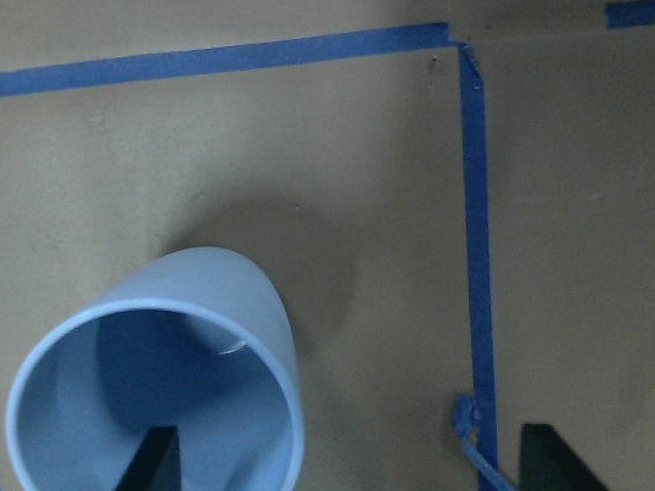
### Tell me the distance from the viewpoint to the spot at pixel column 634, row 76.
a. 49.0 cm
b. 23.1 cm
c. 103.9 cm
b

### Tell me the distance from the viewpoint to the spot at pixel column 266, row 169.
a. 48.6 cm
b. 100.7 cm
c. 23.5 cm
c

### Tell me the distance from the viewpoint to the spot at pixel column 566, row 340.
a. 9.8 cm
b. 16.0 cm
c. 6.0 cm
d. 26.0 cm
d

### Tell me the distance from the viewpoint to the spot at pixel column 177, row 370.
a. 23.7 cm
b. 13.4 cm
a

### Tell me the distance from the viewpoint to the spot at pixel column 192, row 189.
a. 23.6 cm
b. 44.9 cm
a

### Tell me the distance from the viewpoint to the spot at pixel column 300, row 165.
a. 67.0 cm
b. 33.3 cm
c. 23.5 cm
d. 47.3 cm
c

